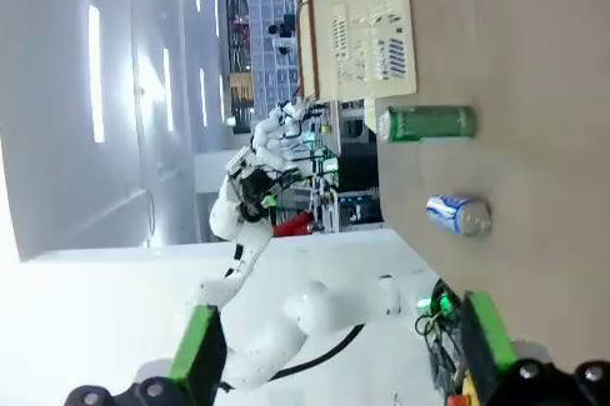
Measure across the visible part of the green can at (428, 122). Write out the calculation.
Physical span ≈ 4.6 cm
Endpoints: (428, 106), (428, 139)
Span in pixels = 139 - 106 = 33 px
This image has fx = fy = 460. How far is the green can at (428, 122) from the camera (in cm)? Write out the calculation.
Distance = focal length · physical span / span in pixels = 460 · 4.6 / 33 = 64.1 cm
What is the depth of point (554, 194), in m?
0.467
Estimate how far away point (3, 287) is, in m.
1.569
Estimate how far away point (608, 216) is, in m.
0.359
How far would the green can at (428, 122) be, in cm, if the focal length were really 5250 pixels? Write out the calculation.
Distance = focal length · physical span / span in pixels = 5250 · 4.6 / 33 = 731.8 cm
